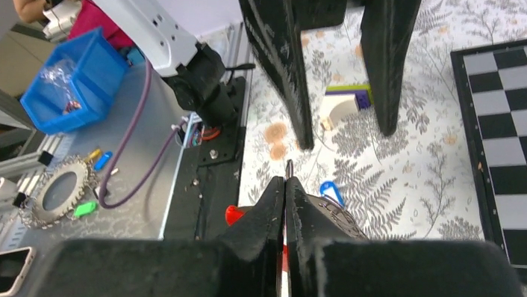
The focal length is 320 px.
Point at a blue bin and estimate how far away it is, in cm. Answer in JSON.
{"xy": [101, 69], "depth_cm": 76.3}
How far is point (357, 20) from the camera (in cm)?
62.0
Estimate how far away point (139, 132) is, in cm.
67.1
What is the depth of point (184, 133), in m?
0.612
